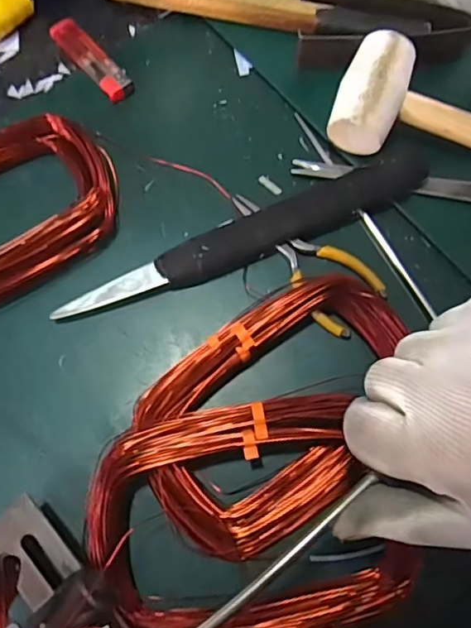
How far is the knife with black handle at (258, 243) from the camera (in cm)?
36.3
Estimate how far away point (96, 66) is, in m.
0.412
